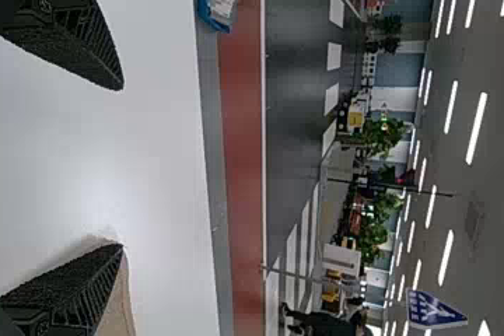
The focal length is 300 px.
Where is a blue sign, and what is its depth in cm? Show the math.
Location: (431, 314)
Opposite edges: (408, 310), (455, 310)
Size in the image = 455 − 408 = 47 px
True size ≈ 43.1 cm
Distance = focal length × true size / size in the image = 300 × 43.1 / 47 = 275.1 cm
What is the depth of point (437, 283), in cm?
656.1
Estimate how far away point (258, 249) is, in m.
3.445
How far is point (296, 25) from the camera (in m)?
3.924
